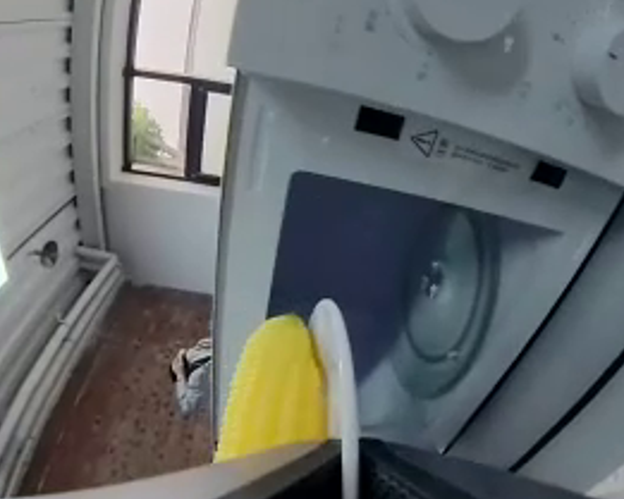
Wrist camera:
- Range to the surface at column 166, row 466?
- 90.2 in.
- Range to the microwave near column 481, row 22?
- 4.2 in.
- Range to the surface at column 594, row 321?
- 7.9 in.
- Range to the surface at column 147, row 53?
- 115.2 in.
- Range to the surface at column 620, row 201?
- 7.4 in.
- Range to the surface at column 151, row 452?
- 92.9 in.
